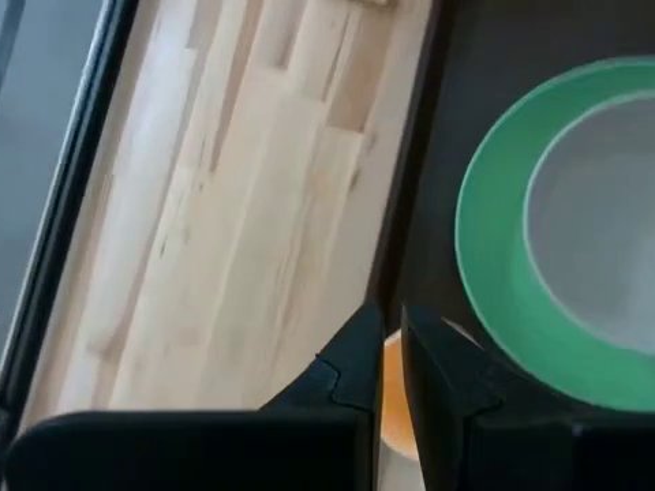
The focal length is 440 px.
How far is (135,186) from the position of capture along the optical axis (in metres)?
0.460

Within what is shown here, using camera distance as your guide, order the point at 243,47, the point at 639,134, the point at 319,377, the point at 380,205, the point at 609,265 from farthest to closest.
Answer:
the point at 243,47, the point at 380,205, the point at 609,265, the point at 639,134, the point at 319,377

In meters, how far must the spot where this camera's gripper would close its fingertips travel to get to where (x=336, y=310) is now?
0.287

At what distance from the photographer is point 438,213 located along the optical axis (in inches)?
14.70

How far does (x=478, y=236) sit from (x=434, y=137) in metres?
0.101

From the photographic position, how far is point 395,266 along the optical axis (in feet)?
1.231

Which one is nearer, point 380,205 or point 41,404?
point 380,205

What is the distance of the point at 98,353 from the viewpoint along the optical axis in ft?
1.488

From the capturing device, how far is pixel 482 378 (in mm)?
67

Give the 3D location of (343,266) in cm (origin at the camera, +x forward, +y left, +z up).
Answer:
(39.5, -1.5, -1.9)

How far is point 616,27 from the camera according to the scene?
0.347 m

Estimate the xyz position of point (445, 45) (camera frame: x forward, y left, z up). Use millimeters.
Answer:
(379, -103, 174)

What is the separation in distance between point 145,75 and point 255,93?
0.416 feet

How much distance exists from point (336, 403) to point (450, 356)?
2.5 cm

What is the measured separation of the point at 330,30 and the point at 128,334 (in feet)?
1.160

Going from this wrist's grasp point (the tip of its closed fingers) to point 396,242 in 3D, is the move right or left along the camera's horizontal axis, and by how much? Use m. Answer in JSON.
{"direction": "right", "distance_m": 0.041}

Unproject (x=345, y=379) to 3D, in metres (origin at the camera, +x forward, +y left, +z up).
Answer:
(0.068, -0.003, -0.021)

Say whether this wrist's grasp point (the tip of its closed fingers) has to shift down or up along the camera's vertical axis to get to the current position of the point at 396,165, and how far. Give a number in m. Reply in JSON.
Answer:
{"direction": "up", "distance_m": 0.087}

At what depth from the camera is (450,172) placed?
1.225 feet

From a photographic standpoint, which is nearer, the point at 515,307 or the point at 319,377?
the point at 319,377

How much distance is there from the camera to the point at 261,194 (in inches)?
16.63

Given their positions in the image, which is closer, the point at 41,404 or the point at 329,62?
the point at 329,62

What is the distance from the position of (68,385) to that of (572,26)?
1.895ft

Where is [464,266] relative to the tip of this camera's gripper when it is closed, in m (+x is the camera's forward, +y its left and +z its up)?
(0.217, -0.085, 0.004)

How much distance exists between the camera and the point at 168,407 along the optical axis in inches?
16.86

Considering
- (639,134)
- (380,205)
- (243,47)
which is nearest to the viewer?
(639,134)

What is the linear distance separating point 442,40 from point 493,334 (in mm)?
251
